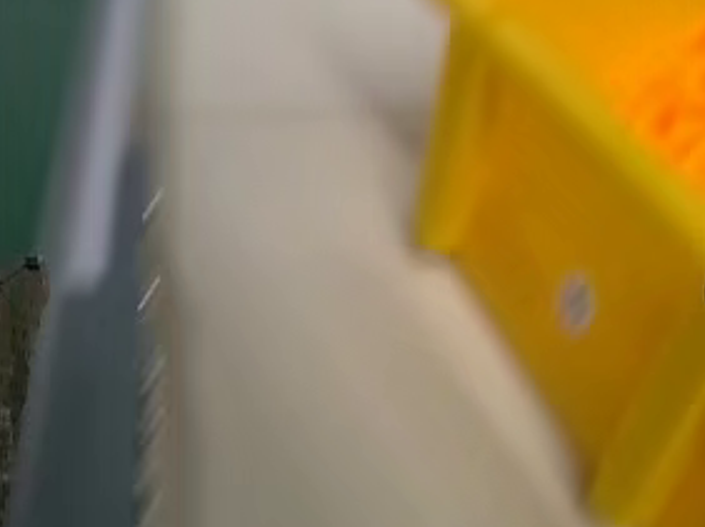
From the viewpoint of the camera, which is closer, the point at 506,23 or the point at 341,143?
the point at 506,23

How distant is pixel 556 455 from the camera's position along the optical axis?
0.731ft

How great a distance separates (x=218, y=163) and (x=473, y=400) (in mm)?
105

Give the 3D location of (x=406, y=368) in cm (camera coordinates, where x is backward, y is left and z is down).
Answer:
(-23.7, -1.2, 2.5)

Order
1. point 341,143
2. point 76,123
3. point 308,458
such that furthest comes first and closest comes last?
point 341,143 > point 308,458 > point 76,123

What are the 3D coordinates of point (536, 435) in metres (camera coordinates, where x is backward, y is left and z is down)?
(-0.226, -0.041, 0.038)

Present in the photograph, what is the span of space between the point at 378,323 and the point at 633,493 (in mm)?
75

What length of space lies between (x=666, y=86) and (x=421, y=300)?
93 mm

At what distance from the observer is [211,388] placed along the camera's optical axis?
0.22 metres

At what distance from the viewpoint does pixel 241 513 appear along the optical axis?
0.20m

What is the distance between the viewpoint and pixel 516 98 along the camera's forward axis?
0.21 metres

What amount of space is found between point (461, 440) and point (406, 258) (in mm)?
60

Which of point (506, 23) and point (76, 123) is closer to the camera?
point (76, 123)

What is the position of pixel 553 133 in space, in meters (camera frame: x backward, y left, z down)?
(-0.201, -0.040, -0.026)

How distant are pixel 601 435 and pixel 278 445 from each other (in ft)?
0.22

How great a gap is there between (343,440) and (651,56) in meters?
0.14

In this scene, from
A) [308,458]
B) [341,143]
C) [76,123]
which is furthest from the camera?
[341,143]

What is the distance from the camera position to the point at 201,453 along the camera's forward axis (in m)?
0.21

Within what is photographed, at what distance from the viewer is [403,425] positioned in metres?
0.22

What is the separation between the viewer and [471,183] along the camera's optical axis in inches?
9.52

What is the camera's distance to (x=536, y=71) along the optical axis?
20.0 cm

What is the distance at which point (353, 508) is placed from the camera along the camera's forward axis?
0.20 meters
